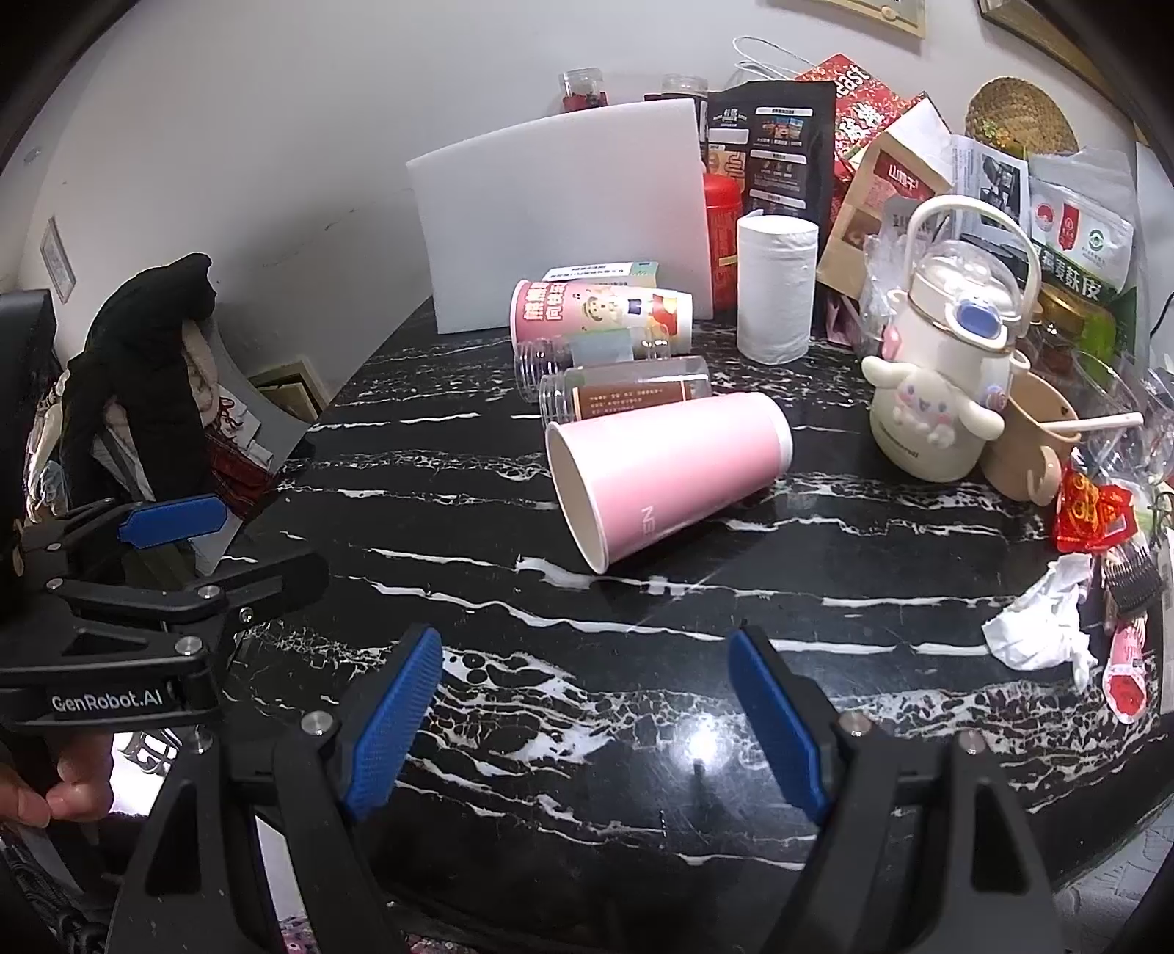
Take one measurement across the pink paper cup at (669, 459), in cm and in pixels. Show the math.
Real span ~ 6.9 cm
Edges: (643, 409), (701, 519)
Span in the image = sqrt((701 - 643)**2 + (519 - 409)**2) = 124 px
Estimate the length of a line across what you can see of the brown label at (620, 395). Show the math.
Real span ~ 7.9 cm
Edges: (574, 404), (686, 384)
Span in the image = sqrt((686 - 574)**2 + (404 - 384)**2) = 114 px
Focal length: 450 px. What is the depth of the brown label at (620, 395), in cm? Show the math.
Depth = focal length * real span / span in the image = 450 * 7.9 / 114 = 31.2 cm
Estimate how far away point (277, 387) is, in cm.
96.2
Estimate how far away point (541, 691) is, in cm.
23.1
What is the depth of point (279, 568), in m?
0.118
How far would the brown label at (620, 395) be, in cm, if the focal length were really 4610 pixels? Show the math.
Depth = focal length * real span / span in the image = 4610 * 7.9 / 114 = 319.5 cm
